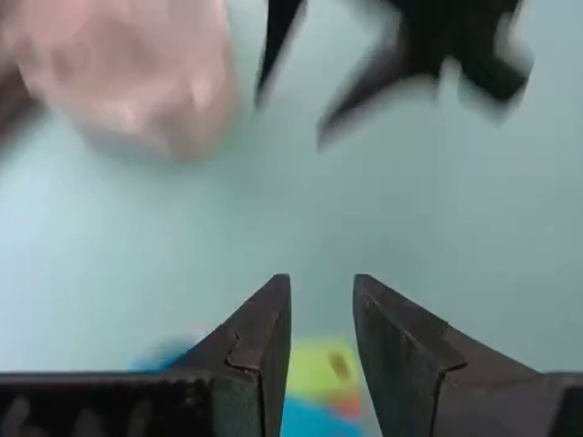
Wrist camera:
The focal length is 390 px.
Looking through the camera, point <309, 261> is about 32.4 cm away.
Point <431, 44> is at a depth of 21.1 cm.
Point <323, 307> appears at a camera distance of 30.1 cm.
